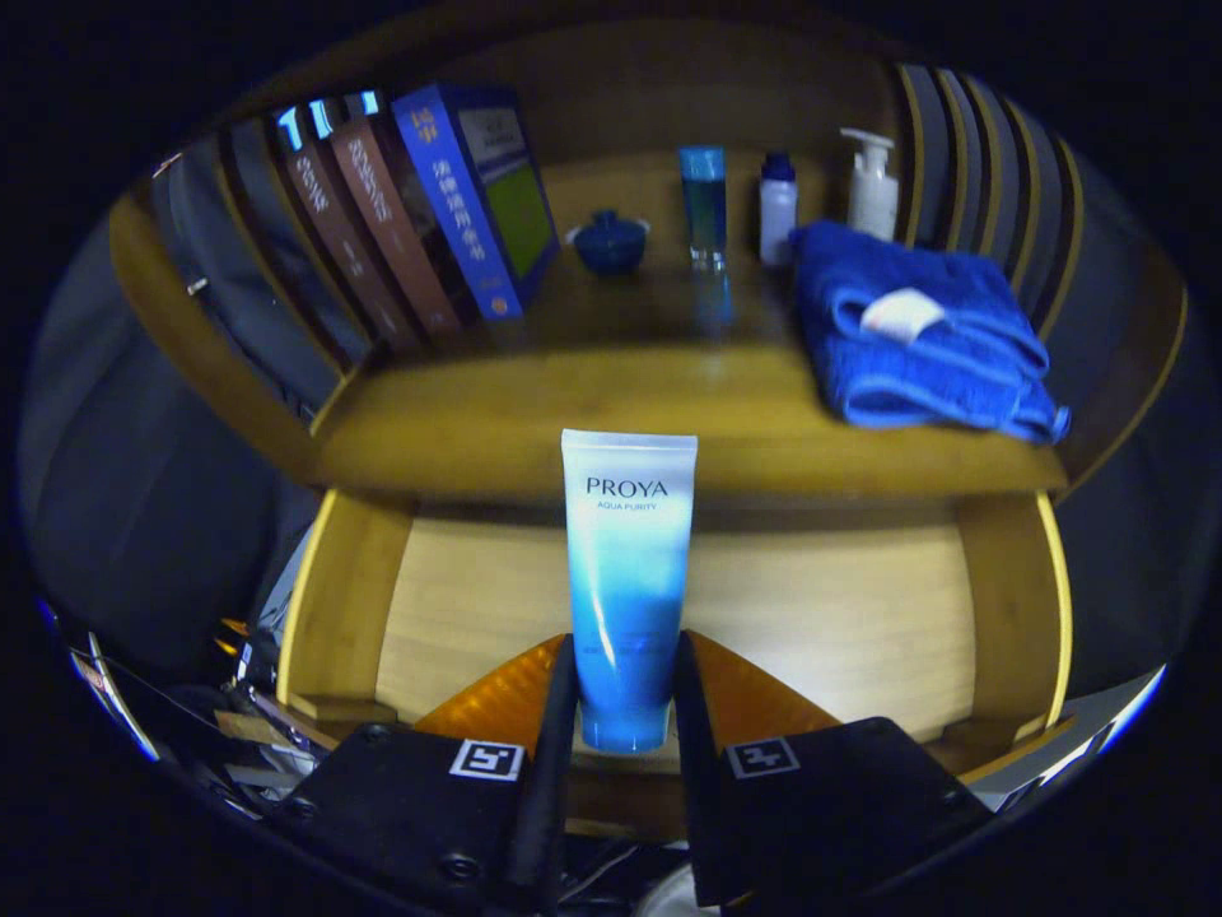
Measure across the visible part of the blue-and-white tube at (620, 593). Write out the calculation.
Real size ≈ 3.6 cm
Edges: (570, 591), (683, 596)
Apparent size = √((683 - 570)² + (596 - 591)²) = 113 px
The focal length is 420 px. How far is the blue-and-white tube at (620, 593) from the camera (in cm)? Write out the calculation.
Depth = focal length · real size / apparent size = 420 · 3.6 / 113 = 13.4 cm
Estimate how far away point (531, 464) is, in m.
0.222
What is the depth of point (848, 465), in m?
0.192
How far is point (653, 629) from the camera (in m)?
0.125
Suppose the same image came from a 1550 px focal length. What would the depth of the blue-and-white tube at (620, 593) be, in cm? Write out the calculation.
Depth = focal length · real size / apparent size = 1550 · 3.6 / 113 = 49.4 cm
